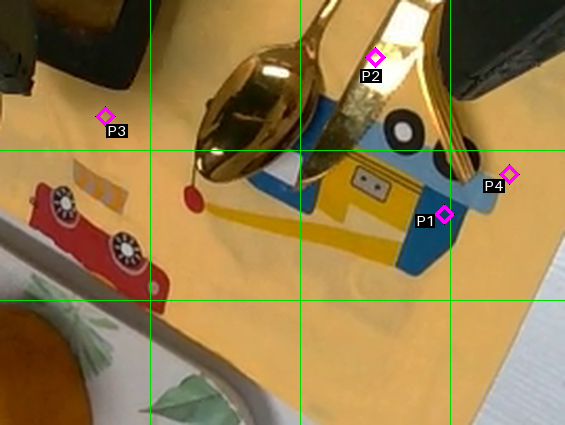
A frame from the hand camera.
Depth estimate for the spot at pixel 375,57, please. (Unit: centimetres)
From the viewpoint of this photo, the spot at pixel 375,57 is 33.0 cm away.

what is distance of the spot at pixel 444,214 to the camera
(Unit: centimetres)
The camera depth at the spot at pixel 444,214 is 33.1 cm.

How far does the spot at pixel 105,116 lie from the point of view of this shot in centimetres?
The picture puts the spot at pixel 105,116 at a depth of 41.1 cm.

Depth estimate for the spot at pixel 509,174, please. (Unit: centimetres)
The spot at pixel 509,174 sits 31.4 cm from the camera.

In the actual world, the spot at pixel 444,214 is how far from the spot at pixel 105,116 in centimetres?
The spot at pixel 444,214 and the spot at pixel 105,116 are 18.0 cm apart.

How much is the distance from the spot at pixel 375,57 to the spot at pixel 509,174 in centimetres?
The direct distance between the spot at pixel 375,57 and the spot at pixel 509,174 works out to 6.9 cm.

